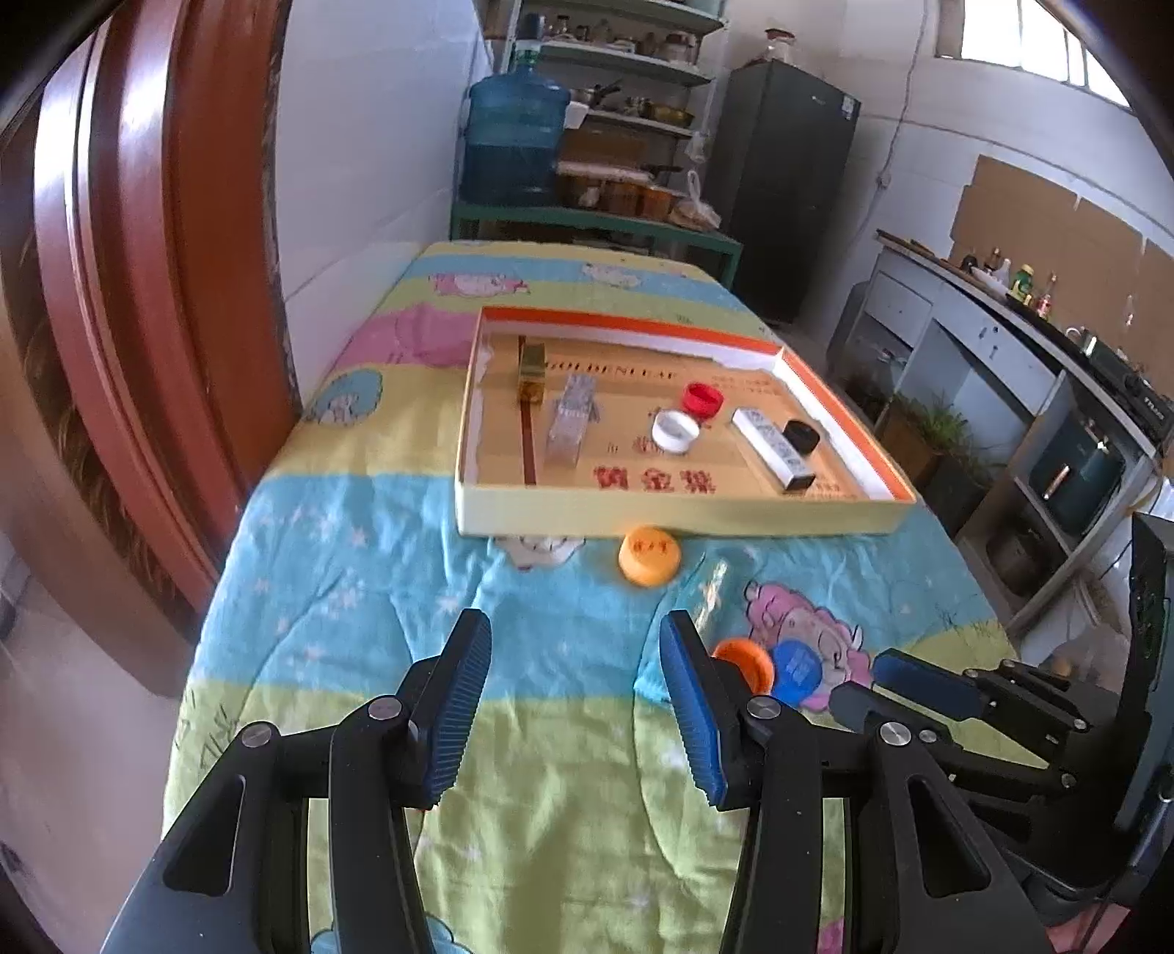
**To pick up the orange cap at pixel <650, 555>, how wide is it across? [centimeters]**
3.0

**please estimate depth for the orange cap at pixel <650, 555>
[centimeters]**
21.4

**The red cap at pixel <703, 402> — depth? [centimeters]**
32.4

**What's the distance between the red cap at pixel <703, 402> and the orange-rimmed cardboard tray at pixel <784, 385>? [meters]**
0.143

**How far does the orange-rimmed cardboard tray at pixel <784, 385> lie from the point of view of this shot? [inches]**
15.9

